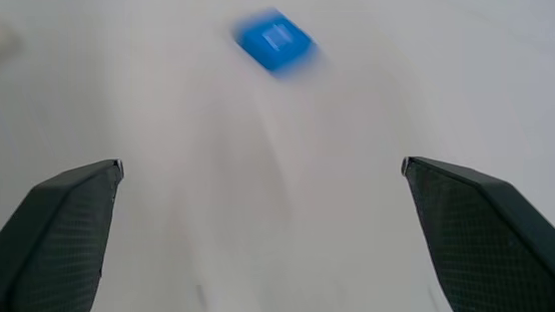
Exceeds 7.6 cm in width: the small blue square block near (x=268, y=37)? No
